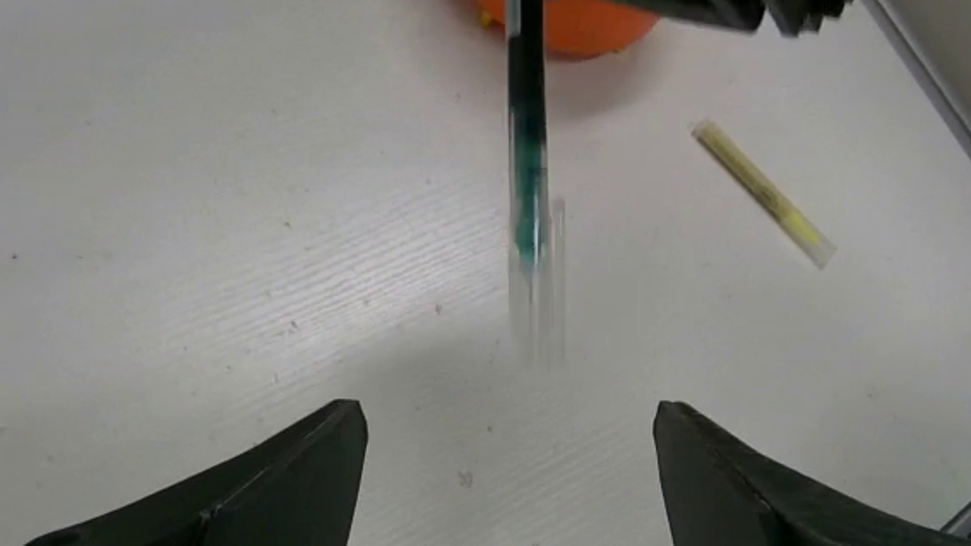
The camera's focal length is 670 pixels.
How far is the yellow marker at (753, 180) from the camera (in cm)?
43.0
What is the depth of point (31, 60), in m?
0.305
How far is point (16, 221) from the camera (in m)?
0.282
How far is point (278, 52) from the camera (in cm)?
34.8
